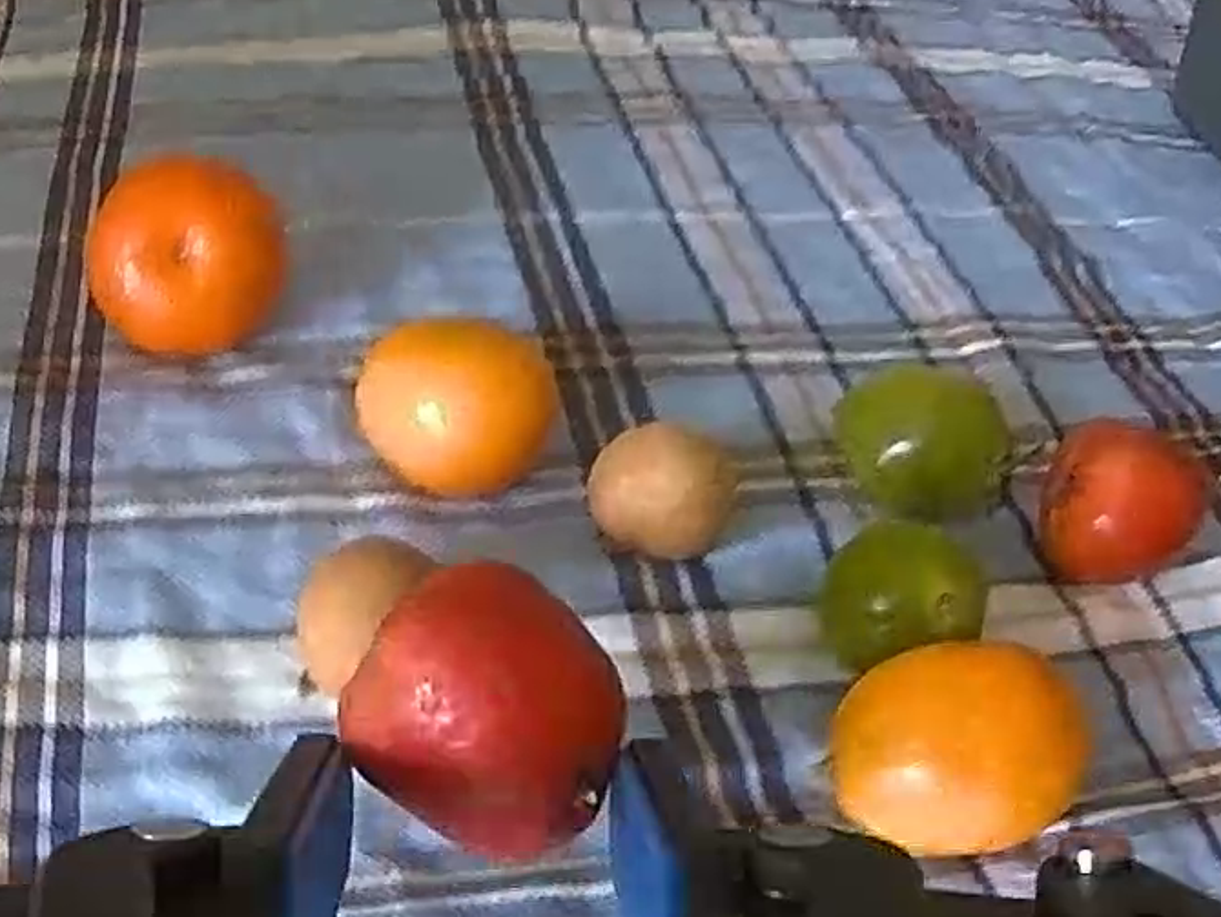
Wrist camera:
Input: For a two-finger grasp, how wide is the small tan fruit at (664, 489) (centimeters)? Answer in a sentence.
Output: A grasp on the small tan fruit at (664, 489) requires a jaw opening of about 2.5 cm.
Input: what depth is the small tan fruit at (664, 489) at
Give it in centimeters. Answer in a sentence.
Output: The distance between the lens and the small tan fruit at (664, 489) is 22.2 cm.
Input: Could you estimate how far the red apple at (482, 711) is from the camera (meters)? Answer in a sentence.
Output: Looking through the camera, the red apple at (482, 711) is about 0.144 m away.
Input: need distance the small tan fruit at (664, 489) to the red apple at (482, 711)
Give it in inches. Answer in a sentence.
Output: The small tan fruit at (664, 489) and the red apple at (482, 711) sit about 3.4 in from each other.
